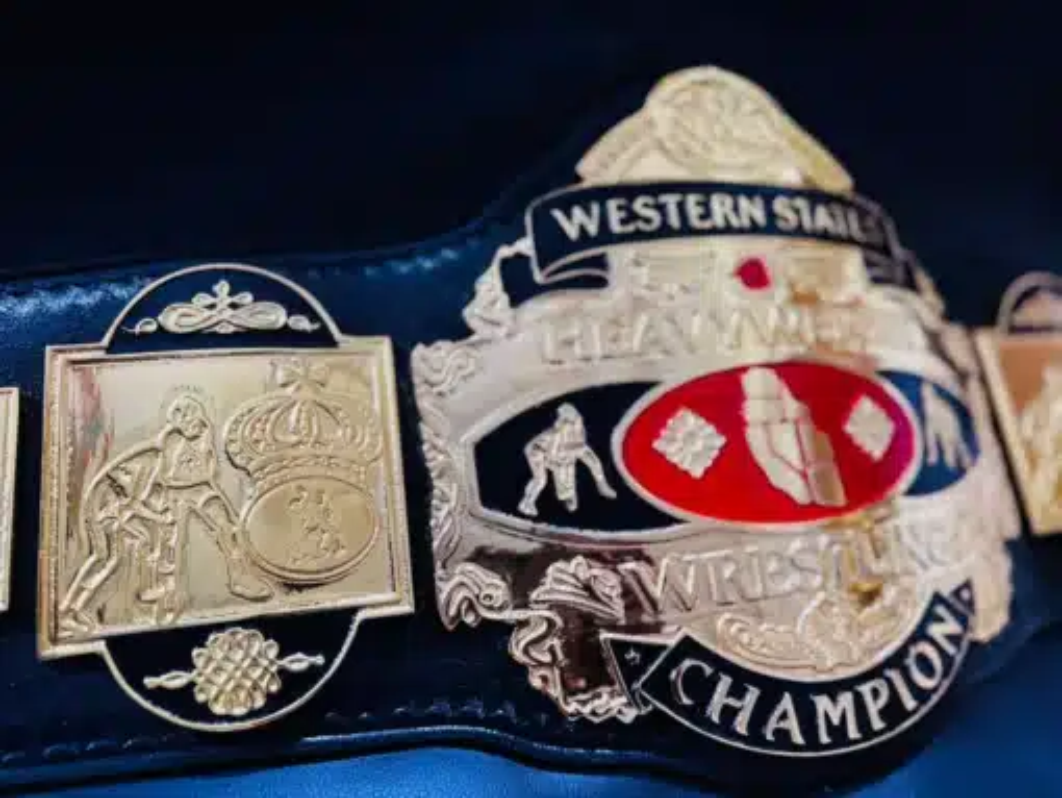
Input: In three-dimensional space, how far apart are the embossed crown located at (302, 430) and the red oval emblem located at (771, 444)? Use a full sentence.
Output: The real-world distance between the embossed crown located at (302, 430) and the red oval emblem located at (771, 444) is approximately 15.4 cm.
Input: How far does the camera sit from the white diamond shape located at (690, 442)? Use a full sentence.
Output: The image puts the white diamond shape located at (690, 442) at a depth of 56.8 cm.
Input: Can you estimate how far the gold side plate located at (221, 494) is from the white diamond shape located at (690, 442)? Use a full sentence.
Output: In the real scene, the white diamond shape located at (690, 442) and the gold side plate located at (221, 494) are separated by 15.2 cm, point to point.
